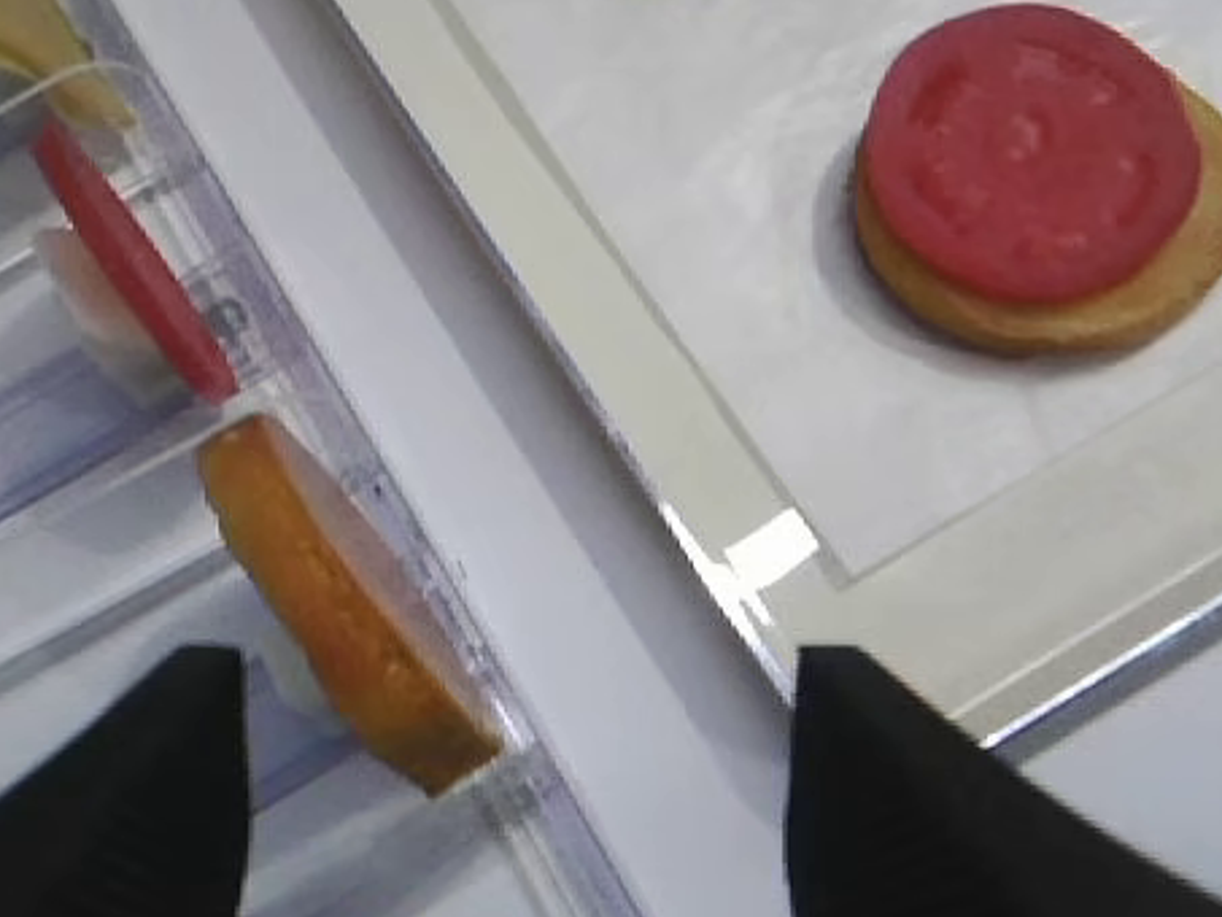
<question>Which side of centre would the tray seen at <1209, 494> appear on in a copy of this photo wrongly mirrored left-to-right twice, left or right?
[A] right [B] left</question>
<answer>A</answer>
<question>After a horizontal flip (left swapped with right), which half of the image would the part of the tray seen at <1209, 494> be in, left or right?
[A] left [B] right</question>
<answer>A</answer>
